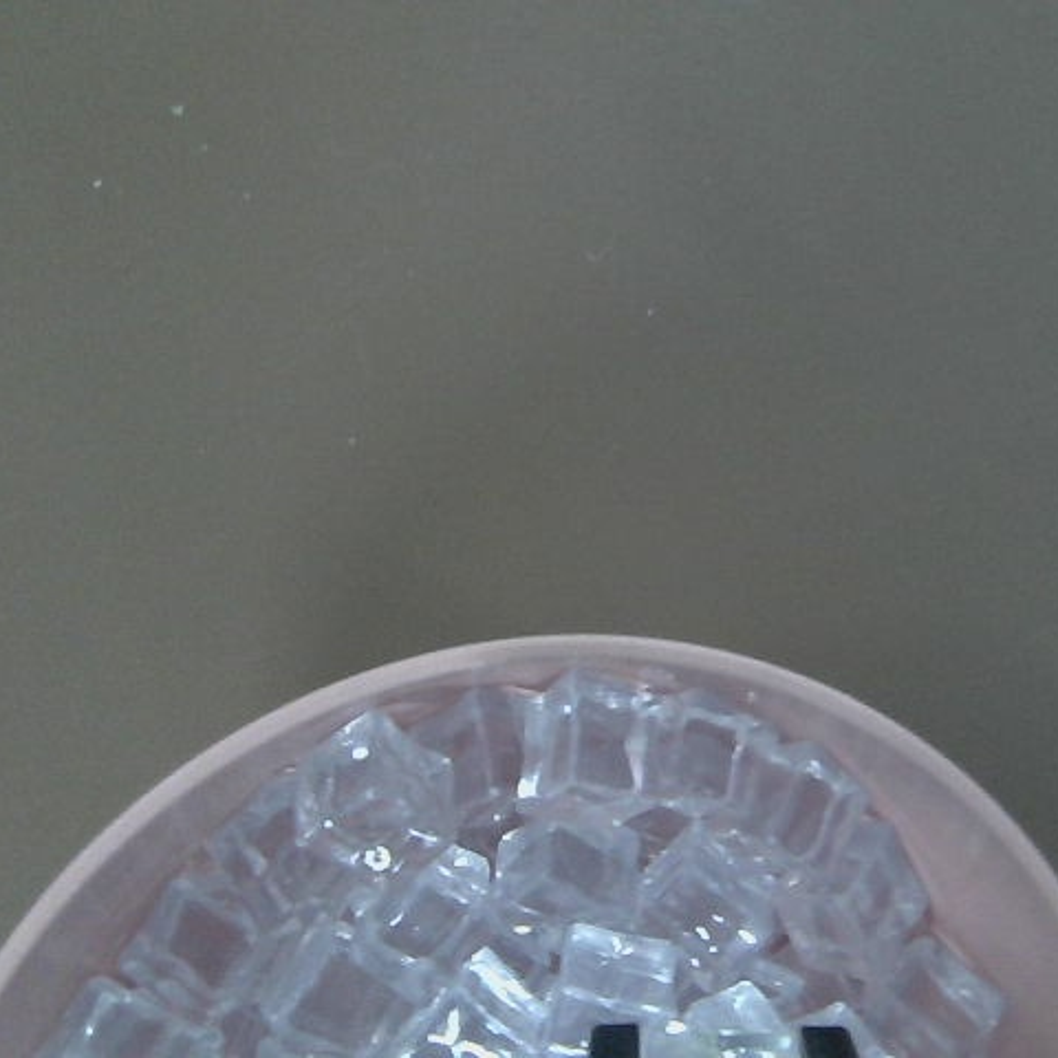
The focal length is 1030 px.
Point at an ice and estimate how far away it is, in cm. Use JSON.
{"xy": [371, 792], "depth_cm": 18.4}
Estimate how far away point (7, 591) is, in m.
0.24
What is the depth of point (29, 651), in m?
0.24
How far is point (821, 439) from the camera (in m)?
0.27
